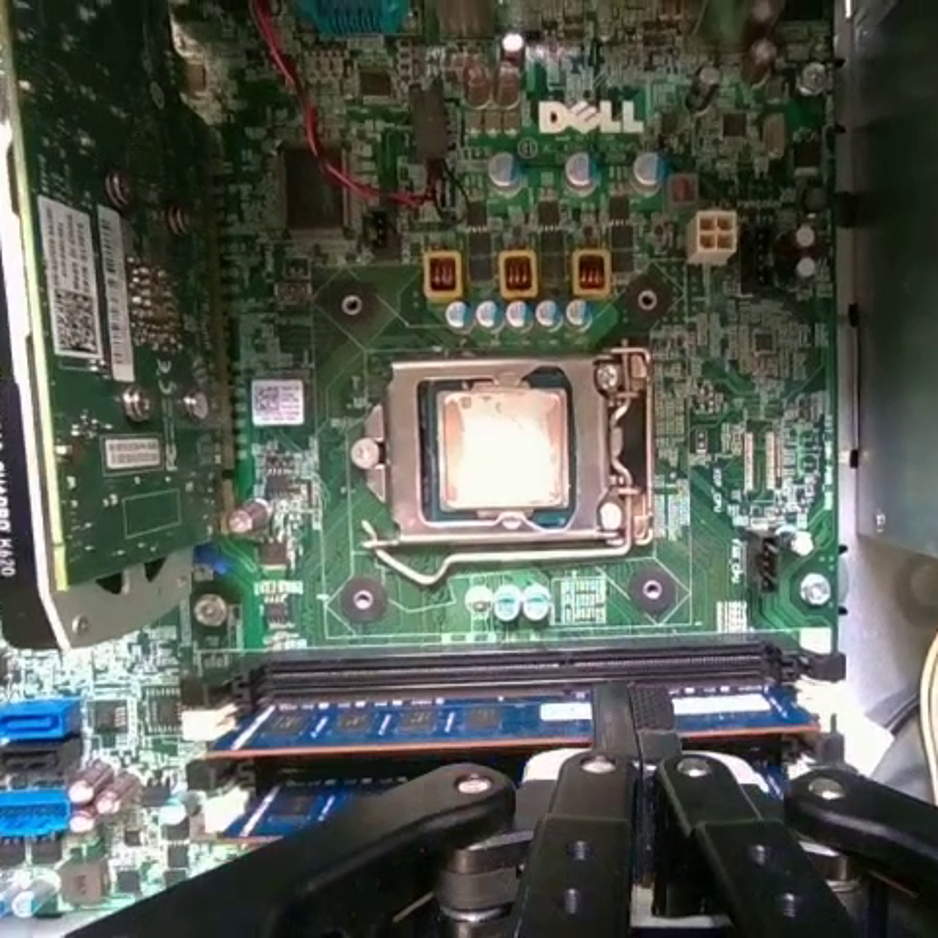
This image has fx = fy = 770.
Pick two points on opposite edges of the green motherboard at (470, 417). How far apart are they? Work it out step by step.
Actual span ≈ 17.5 cm
Edge pixels: (38, 417), (835, 417)
Span in the image = 835 - 38 = 797 px
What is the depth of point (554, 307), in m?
0.19
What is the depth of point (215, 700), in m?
0.18
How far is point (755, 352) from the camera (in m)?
0.20
